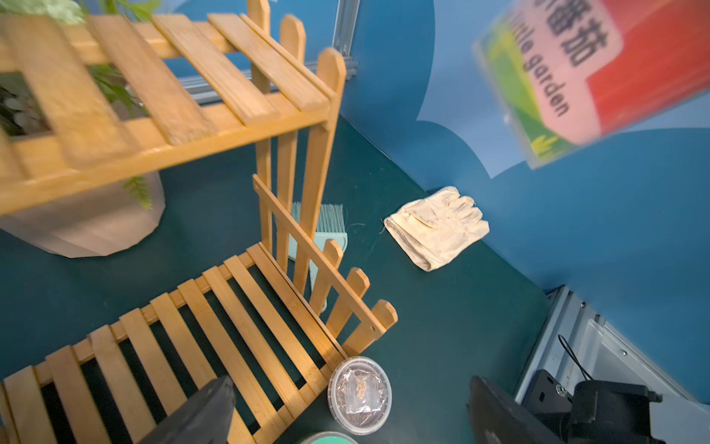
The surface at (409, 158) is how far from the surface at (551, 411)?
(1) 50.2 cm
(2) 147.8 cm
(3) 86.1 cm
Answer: 1
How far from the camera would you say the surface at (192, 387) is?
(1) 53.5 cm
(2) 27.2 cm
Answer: 2
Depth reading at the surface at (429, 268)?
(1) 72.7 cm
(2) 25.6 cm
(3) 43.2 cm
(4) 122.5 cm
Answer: 3
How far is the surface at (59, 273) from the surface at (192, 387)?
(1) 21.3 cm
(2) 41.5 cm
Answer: 1
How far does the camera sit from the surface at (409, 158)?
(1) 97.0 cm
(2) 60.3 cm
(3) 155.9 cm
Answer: 2
